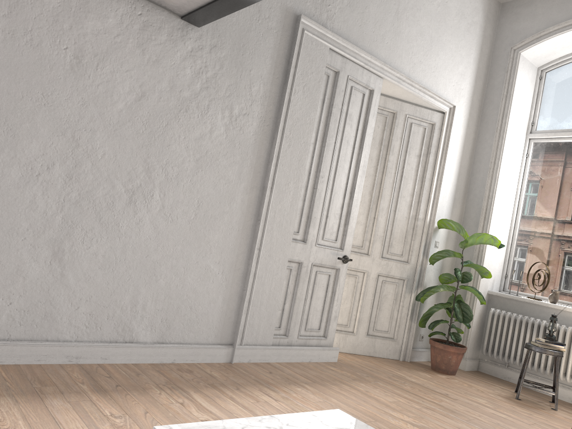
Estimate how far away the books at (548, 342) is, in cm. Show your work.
Opposite edges: (535, 339), (565, 344)
True size ≈ 29.9 cm
Size in the image = √((565 - 535)² + (344 - 339)²) = 30 px
Focal length ≈ 500 px
Depth = focal length · true size / size in the image = 500 · 29.9 / 30 = 498.3 cm
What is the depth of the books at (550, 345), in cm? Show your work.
Opposite edges: (535, 342), (565, 349)
True size ≈ 30.3 cm
Size in the image = √((565 - 535)² + (349 - 342)²) = 31 px
Depth = focal length · true size / size in the image = 500 · 30.3 / 31 = 488.7 cm
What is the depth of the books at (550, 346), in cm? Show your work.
Opposite edges: (530, 342), (566, 349)
True size ≈ 34.8 cm
Size in the image = √((566 - 530)² + (349 - 342)²) = 37 px
Depth = focal length · true size / size in the image = 500 · 34.8 / 37 = 470.3 cm
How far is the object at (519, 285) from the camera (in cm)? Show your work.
Opposite edges: (522, 271), (516, 295)
True size ≈ 28.8 cm
Size in the image = √((522 - 516)² + (295 - 271)²) = 25 px
Depth = focal length · true size / size in the image = 500 · 28.8 / 25 = 576.0 cm
